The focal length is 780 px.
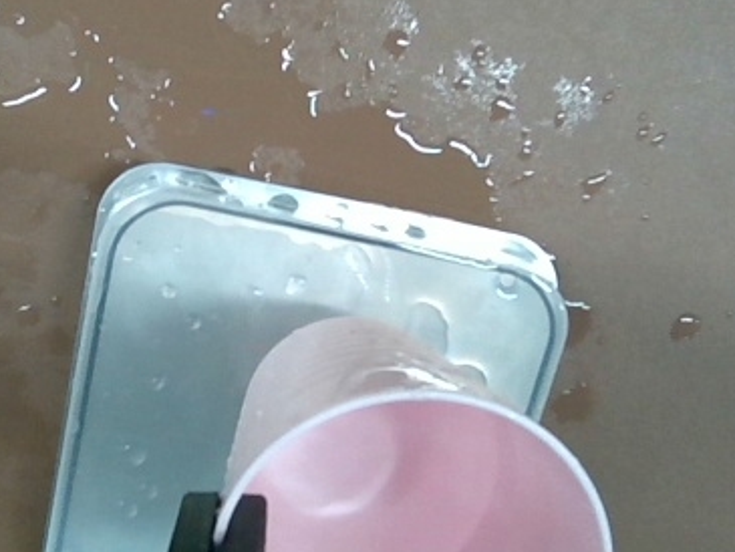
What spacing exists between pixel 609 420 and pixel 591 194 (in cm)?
8.3

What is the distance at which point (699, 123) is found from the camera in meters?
0.272

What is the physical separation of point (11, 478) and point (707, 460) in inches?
9.94

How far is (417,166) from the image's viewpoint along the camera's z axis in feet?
0.849

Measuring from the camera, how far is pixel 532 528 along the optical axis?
6.90 inches

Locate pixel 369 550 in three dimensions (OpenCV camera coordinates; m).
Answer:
(0.000, 0.073, 0.209)

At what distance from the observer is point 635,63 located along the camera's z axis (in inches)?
10.36

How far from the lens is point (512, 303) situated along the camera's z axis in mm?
230

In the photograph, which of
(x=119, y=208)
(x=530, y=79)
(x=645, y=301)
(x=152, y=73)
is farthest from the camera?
(x=645, y=301)

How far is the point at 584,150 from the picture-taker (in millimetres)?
267

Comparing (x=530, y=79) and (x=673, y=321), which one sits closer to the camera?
(x=530, y=79)

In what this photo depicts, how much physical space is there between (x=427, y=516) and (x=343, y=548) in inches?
0.97

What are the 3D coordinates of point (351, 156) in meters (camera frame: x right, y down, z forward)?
(-0.006, -0.039, 0.254)

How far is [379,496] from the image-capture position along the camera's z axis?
0.221m

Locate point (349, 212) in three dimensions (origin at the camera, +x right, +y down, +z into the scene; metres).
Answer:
(-0.006, -0.019, 0.234)

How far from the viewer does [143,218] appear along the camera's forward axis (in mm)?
211

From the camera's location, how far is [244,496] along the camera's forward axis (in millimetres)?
160

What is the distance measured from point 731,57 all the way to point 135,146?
0.195 metres

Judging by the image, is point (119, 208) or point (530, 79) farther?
point (530, 79)

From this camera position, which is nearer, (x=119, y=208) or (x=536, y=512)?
(x=536, y=512)

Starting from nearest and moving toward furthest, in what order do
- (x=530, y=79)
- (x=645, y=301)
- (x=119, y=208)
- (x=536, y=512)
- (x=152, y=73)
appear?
(x=536, y=512), (x=119, y=208), (x=152, y=73), (x=530, y=79), (x=645, y=301)

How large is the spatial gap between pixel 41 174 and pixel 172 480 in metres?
0.105

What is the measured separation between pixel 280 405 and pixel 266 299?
0.193ft
